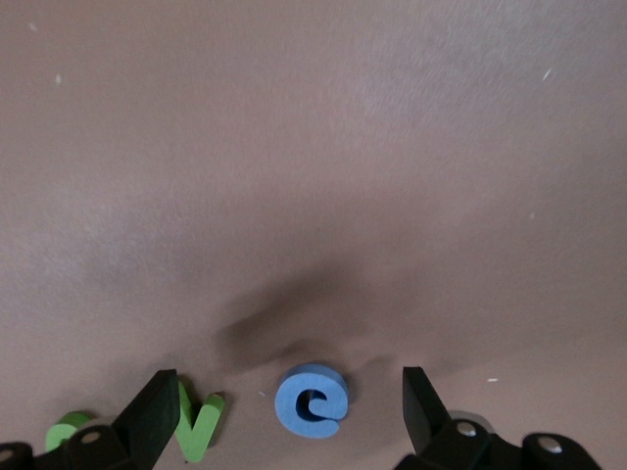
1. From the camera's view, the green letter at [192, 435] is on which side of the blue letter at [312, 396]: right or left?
Left.
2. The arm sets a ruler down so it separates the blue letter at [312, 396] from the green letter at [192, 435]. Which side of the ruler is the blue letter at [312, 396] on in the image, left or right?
Right.
